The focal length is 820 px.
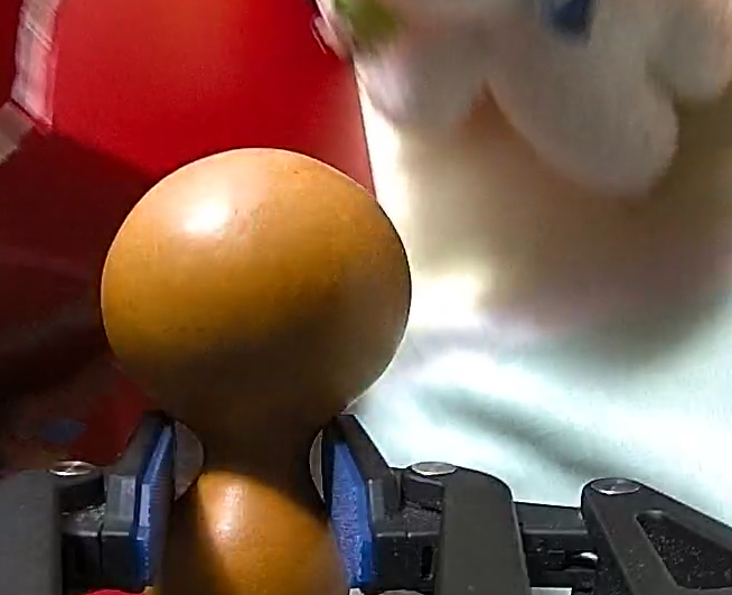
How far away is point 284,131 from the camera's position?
0.873 feet

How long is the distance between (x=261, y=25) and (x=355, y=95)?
51 mm

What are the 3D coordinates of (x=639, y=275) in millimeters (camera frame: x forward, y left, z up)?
(219, -74, 5)

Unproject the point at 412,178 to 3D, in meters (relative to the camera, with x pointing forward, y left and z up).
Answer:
(0.272, -0.015, 0.038)

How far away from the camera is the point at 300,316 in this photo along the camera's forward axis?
0.383 ft

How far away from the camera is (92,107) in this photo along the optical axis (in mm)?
197

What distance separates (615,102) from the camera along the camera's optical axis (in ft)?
0.67

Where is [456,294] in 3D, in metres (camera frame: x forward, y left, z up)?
(0.252, -0.027, 0.001)

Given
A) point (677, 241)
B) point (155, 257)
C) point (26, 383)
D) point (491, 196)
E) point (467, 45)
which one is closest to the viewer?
point (155, 257)

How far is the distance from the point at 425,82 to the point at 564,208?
0.06m

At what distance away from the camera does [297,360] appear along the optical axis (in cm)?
11.9

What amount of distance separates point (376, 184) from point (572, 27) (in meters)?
0.11

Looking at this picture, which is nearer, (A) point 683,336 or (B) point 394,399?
(A) point 683,336

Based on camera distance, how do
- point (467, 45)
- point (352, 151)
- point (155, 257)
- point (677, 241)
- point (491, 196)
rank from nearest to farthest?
point (155, 257) < point (467, 45) < point (677, 241) < point (491, 196) < point (352, 151)

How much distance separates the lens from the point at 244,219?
0.377ft

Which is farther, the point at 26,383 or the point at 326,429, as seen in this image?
the point at 26,383

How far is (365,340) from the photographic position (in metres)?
0.12

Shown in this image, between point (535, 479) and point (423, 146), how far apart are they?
11.4 cm

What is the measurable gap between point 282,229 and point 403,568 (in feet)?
0.16

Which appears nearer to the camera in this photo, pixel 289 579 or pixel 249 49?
pixel 289 579

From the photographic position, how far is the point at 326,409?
0.418 feet

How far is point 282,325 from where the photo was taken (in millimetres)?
116

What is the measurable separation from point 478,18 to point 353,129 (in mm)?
122
